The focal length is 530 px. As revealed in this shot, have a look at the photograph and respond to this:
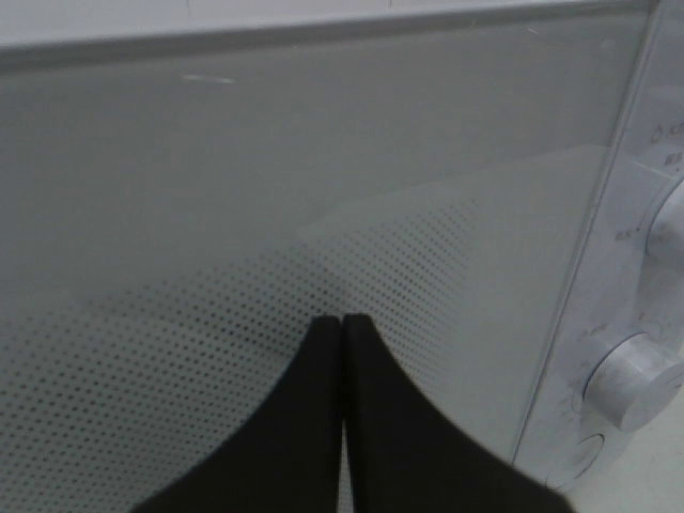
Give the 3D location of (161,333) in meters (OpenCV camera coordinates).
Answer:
(-0.037, 0.021, 0.109)

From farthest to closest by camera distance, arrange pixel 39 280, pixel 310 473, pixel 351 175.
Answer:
1. pixel 351 175
2. pixel 39 280
3. pixel 310 473

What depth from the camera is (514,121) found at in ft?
0.43

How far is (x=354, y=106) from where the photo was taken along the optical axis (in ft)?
0.35

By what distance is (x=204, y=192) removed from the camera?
3.95 inches

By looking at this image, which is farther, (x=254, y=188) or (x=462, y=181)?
(x=462, y=181)

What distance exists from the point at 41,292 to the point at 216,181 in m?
0.04

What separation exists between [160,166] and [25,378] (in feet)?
0.15

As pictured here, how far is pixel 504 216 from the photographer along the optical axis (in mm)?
149

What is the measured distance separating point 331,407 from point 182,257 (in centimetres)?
4.2

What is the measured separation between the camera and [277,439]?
2.85 inches

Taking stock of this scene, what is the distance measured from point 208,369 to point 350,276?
39 mm

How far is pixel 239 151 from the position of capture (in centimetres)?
10.0

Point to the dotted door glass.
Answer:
[215, 214]

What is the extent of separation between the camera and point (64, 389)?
10.4cm

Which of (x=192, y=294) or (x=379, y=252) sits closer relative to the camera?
(x=192, y=294)

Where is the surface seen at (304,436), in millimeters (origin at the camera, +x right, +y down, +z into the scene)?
(-5, 28, 73)

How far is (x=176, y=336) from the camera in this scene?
0.11m
